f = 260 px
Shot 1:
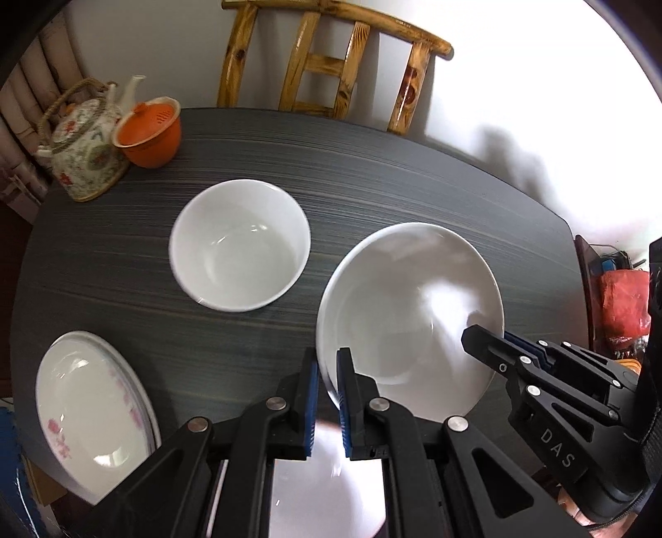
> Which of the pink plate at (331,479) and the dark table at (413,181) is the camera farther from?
the dark table
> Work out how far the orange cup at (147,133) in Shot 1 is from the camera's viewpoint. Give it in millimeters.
184 mm
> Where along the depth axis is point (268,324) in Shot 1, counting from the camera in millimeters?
234 mm
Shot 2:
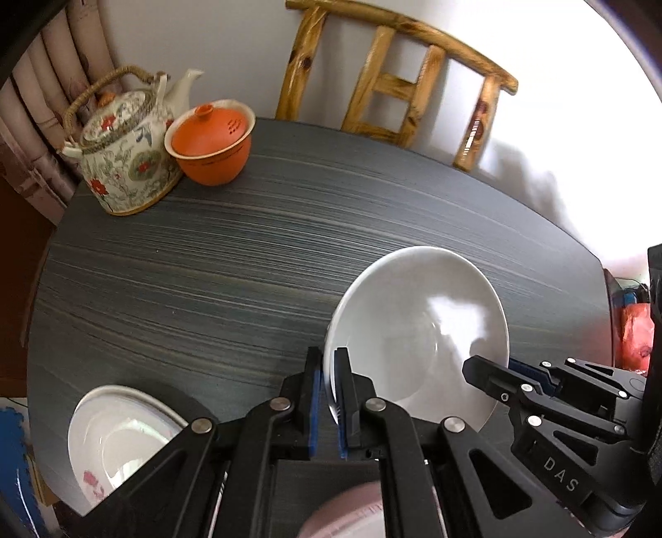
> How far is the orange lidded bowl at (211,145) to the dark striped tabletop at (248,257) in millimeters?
109 mm
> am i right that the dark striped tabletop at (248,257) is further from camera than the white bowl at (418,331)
yes
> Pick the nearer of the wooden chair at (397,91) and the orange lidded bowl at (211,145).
the orange lidded bowl
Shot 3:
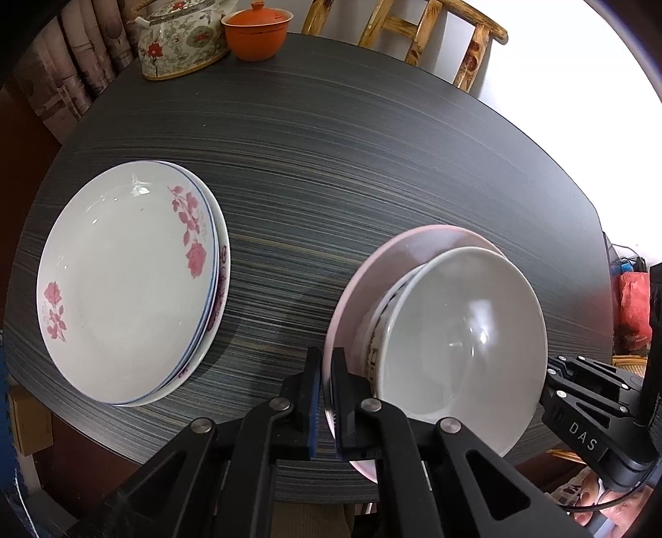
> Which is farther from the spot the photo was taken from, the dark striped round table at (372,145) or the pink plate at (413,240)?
the dark striped round table
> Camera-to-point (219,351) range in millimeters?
165 mm
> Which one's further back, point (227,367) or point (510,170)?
point (510,170)
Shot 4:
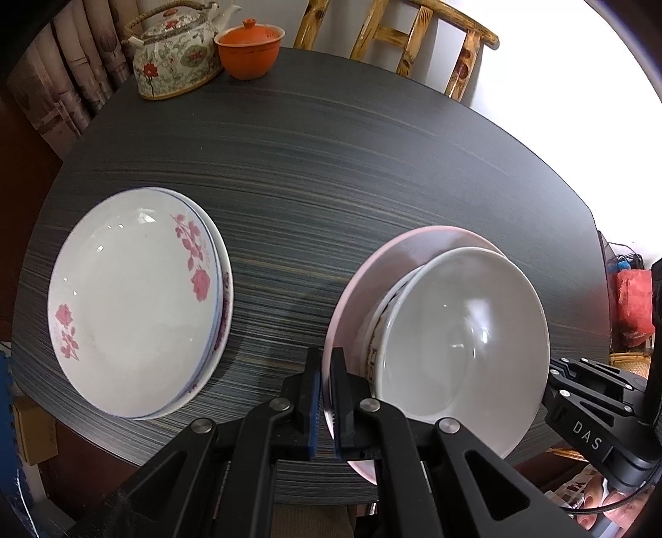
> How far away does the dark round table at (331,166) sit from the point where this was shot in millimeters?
234 mm
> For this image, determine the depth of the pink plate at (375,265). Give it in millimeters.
118 mm
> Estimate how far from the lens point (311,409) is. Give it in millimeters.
77 mm
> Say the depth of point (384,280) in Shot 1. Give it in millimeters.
153 mm
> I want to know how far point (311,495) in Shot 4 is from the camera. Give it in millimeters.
166 mm
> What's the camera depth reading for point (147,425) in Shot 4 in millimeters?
151 mm
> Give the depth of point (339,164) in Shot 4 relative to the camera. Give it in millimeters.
237 mm
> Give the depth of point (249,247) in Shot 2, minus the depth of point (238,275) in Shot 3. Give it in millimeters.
52 mm
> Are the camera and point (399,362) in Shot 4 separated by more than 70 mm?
yes
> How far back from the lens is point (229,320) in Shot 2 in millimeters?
208 mm
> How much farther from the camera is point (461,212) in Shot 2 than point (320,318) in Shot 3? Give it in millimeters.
109 mm
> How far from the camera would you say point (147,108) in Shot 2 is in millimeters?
149 mm
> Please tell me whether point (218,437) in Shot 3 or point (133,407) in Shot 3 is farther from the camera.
point (133,407) in Shot 3
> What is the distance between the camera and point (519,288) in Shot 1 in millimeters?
324 mm
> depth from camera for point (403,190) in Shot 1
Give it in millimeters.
313 mm
